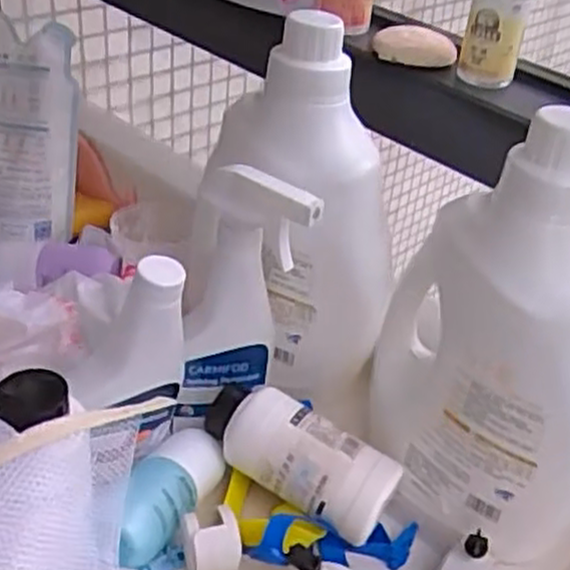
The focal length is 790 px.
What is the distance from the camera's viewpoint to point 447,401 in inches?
19.58

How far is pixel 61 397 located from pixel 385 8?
1.335 ft

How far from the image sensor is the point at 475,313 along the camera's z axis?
46.4 centimetres

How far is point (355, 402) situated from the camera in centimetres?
63.1

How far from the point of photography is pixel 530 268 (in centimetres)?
43.1

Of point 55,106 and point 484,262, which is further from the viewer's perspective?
point 55,106

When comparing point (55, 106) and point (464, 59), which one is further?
point (55, 106)

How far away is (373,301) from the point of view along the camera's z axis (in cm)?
61.9

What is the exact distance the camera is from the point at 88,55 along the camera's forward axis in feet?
4.819

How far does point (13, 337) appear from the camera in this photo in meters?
0.604

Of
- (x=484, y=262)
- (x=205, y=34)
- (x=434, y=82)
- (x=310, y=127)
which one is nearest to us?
(x=484, y=262)

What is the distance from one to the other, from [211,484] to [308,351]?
0.131m

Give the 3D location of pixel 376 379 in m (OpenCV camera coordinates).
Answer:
(0.070, 0.072, 0.602)

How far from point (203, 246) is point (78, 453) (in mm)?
245

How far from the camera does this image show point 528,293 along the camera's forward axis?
0.436 m

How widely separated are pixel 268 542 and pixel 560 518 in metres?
0.185

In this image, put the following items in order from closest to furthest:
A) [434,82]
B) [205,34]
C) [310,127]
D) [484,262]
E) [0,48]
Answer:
[484,262], [310,127], [434,82], [0,48], [205,34]

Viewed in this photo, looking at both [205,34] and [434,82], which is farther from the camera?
[205,34]

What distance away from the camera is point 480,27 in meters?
0.570

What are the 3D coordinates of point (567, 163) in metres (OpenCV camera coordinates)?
(0.152, -0.065, 0.418)

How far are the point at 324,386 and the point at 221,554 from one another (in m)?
0.185

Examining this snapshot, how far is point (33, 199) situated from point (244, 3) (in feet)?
0.858

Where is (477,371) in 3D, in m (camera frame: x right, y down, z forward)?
(0.114, 0.051, 0.467)
